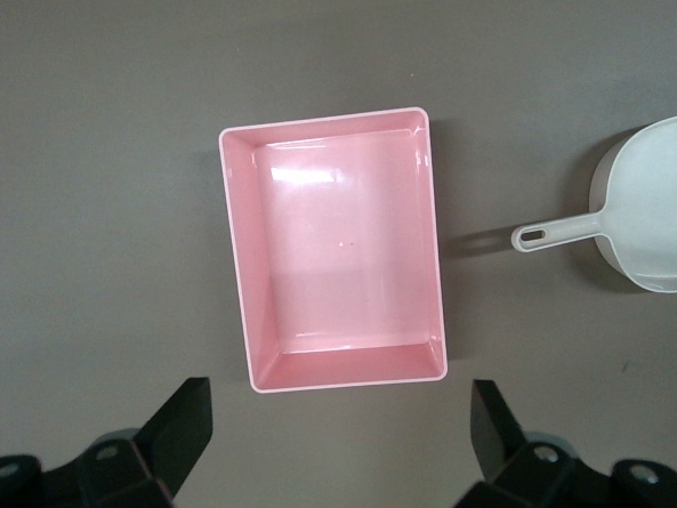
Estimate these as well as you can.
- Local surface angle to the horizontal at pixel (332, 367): 84 degrees
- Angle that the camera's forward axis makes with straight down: 10 degrees
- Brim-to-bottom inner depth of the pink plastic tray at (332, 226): 0.089 metres
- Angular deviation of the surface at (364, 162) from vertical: 90 degrees
